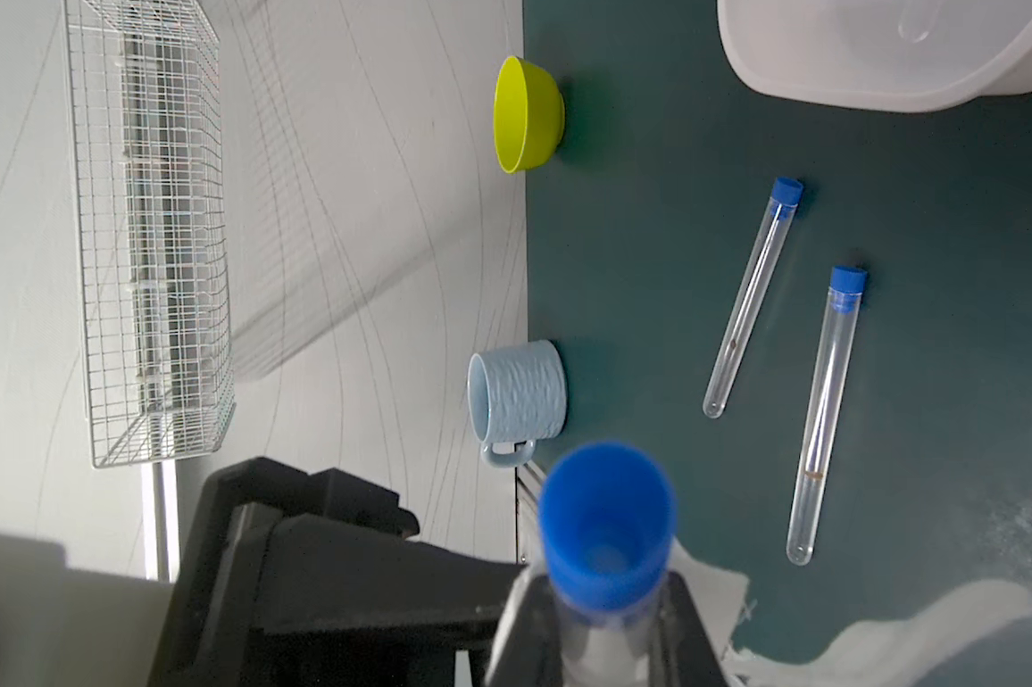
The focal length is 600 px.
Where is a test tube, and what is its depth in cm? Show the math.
Pixel: (751, 300)
Edge pixels: (711, 418), (792, 179)
Span in pixels = √((792 - 711)² + (418 - 179)²) = 252 px
Actual span ≈ 16.1 cm
Depth = focal length × actual span / span in pixels = 600 × 16.1 / 252 = 38.3 cm
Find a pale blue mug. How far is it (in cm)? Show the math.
Pixel: (518, 397)
Edge pixels: (507, 346), (530, 460)
Span in pixels = √((530 - 507)² + (460 - 346)²) = 116 px
Actual span ≈ 12.7 cm
Depth = focal length × actual span / span in pixels = 600 × 12.7 / 116 = 65.7 cm
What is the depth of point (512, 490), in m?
0.78
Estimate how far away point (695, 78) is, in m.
0.42
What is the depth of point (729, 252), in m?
0.39
